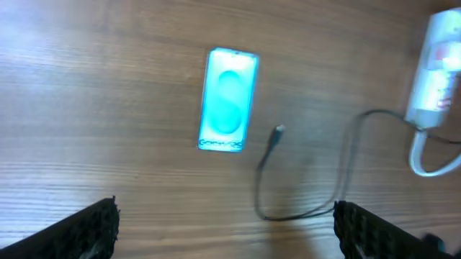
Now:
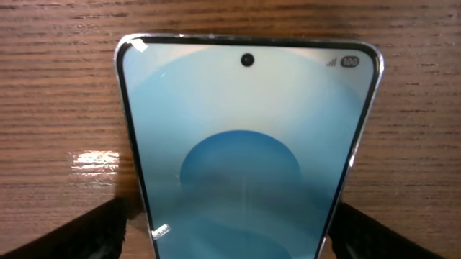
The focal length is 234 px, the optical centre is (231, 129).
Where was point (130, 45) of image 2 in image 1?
[214, 49]
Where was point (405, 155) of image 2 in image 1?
[270, 87]
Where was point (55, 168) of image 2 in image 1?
[182, 78]
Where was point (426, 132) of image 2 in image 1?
[273, 81]
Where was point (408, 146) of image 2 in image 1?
[270, 84]
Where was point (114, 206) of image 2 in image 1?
on the gripper
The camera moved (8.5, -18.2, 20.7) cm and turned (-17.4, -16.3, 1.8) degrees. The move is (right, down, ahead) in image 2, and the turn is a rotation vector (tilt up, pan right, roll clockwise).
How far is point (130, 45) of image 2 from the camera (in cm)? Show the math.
Same point in image 1: (214, 49)
Lens distortion: small
Without the rotation = (214, 49) rotated by (17.4, 16.3, -1.8) degrees = (281, -46)
Parallax in x = 281 − 130 = 151 px
Pixels from centre = 281 − 231 = 50 px
Depth = (focal length × move right − pixels from centre × move ahead) ÷ parallax = (234 × 8.5 − 50 × 20.7) ÷ 151 = (1989 − 1035) ÷ 151 = 954 ÷ 151 = 6.3 cm
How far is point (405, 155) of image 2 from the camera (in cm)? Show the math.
Same point in image 1: (270, 87)
Lens distortion: small
Without the rotation = (270, 87) rotated by (17.4, 16.3, -1.8) degrees = (351, -5)
Parallax in y = -5 − 155 = -160 px
Pixels from centre = -5 − 129 = -134 px
Depth = (focal length × move down − pixels from centre × move ahead) ÷ parallax = (234 × (-18.2) − (-134) × 20.7) ÷ (-160) = (-4258.8 − (-2773.8)) ÷ (-160) = -1485 ÷ (-160) = 9.3 cm
